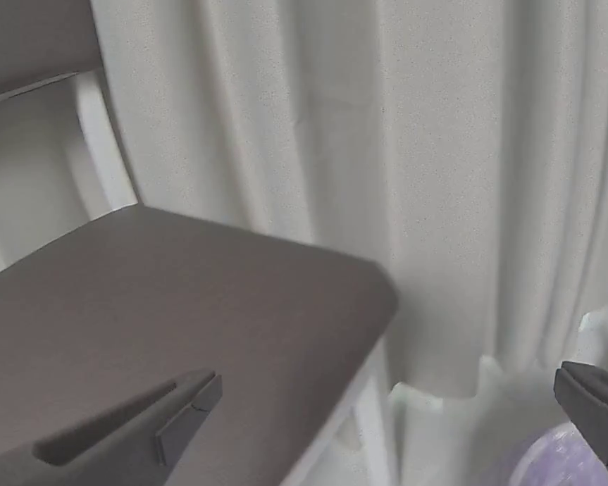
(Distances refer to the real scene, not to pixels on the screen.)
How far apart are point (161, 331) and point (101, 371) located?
1.80 inches

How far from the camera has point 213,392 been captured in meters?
0.103

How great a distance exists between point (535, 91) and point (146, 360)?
45.9 centimetres

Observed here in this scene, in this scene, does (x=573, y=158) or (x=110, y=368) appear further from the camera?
(x=573, y=158)

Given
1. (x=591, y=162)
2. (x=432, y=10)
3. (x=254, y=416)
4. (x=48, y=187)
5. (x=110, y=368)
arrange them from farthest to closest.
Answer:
(x=48, y=187)
(x=591, y=162)
(x=432, y=10)
(x=110, y=368)
(x=254, y=416)

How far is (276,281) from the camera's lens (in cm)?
26.6

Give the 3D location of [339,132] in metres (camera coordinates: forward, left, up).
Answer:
(0.348, -0.034, 0.108)

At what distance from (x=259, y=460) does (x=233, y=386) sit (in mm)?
44

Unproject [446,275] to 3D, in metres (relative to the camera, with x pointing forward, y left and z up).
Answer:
(0.460, -0.186, -0.047)

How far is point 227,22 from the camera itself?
30.9 cm

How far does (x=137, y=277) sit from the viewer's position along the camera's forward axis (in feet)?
0.982

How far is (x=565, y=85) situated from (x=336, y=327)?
368mm

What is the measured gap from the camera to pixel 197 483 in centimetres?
14.9

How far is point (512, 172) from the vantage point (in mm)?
426

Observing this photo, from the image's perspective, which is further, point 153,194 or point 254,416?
point 153,194

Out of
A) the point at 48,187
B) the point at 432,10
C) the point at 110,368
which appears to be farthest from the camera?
the point at 48,187

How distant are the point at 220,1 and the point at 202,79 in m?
0.085

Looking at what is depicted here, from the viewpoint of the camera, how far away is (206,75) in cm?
36.2

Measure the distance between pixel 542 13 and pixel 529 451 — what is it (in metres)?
0.470

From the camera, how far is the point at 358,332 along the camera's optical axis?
8.73 inches

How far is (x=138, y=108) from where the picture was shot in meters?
0.378

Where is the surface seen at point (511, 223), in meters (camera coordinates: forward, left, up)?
(0.461, -0.291, 0.022)
